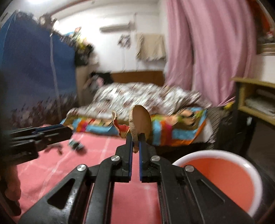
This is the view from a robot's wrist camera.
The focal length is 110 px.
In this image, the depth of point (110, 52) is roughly 2.460 m.
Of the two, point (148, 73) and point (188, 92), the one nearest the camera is point (188, 92).
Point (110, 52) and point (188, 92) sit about 2.283 m from each other.
